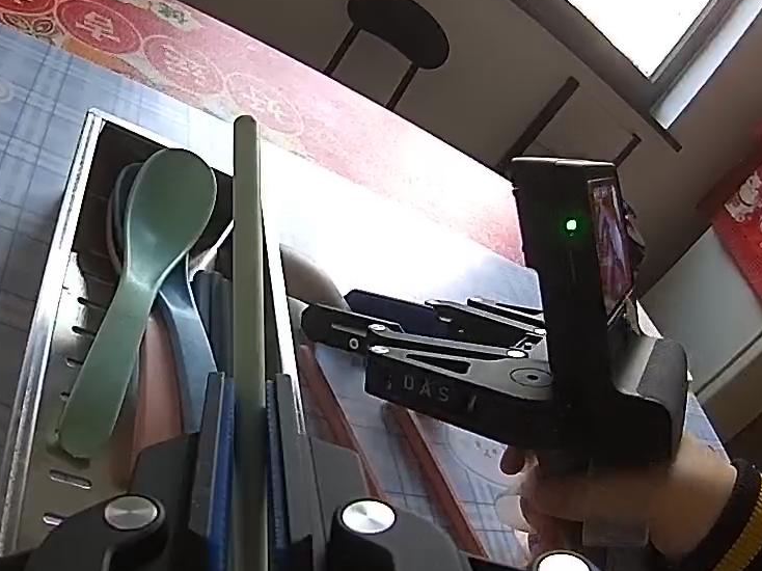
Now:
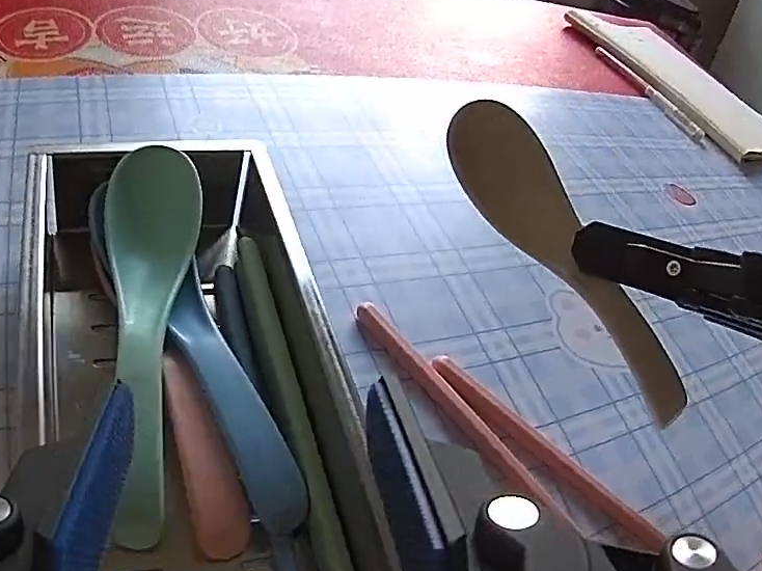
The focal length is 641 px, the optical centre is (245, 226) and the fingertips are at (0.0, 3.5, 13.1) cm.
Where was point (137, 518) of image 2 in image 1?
[83, 426]
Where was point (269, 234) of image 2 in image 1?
[254, 258]
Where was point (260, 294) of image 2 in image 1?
[232, 300]
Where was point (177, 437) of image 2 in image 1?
[143, 381]
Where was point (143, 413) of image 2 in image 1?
[118, 343]
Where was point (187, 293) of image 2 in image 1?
[176, 276]
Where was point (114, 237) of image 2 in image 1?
[134, 208]
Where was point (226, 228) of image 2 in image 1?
[213, 244]
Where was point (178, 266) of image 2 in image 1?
[176, 252]
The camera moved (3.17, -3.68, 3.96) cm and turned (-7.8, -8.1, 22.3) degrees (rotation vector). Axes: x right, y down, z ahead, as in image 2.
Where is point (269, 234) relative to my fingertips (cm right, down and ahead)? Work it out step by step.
Match in image 1: (254, 258)
Lens distortion: small
Without the rotation = (254, 258) rotated by (7.8, 8.1, -22.3) degrees = (338, 149)
Disparity in y = 149 - 234 = -85 px
Pixels from centre = 149 - 226 = -77 px
Depth = (focal length × move down - pixels from centre × move ahead) / disparity = (641 × (-3.68) - (-77) × 3.96) / (-85) = (-2358.88 - (-304.92)) / (-85) = -2053.96 / (-85) = 24.2 cm
Right of the camera = (x - centre x) × depth / focal length = (269 - 245) × 24.2 / 641 = 0.9 cm
Down from the camera = (y - centre y) × depth / focal length = (234 - 226) × 24.2 / 641 = 0.3 cm
Offset = (right, down, depth) - fingertips = (0.9, 0.3, 24.2) - (0.0, 3.5, 13.1) = (0.9, -3.2, 11.1) cm
Between the fingers? no
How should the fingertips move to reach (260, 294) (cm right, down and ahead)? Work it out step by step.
Match in image 1: (232, 300)
Lens distortion: small
Without the rotation = (232, 300) rotated by (7.8, 8.1, -22.3) degrees = (333, 197)
Disparity in y = 197 - 294 = -97 px
Pixels from centre = 197 - 226 = -29 px
Depth = (focal length × move down - pixels from centre × move ahead) / disparity = (641 × (-3.68) - (-29) × 3.96) / (-97) = (-2358.88 - (-114.84)) / (-97) = -2244.04 / (-97) = 23.1 cm
Right of the camera = (x - centre x) × depth / focal length = (260 - 245) × 23.1 / 641 = 0.5 cm
Down from the camera = (y - centre y) × depth / focal length = (294 - 226) × 23.1 / 641 = 2.5 cm
Offset = (right, down, depth) - fingertips = (0.5, 2.5, 23.1) - (0.0, 3.5, 13.1) = (0.5, -1.0, 10.0) cm
Between the fingers? no
